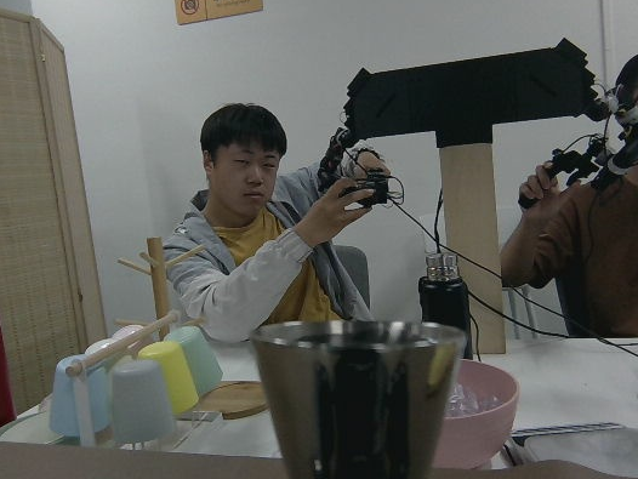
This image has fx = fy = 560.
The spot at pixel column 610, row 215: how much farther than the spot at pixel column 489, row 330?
0.32 m
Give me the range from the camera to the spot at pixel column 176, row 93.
2.51 m
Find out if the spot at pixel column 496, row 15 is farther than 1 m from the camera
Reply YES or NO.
YES
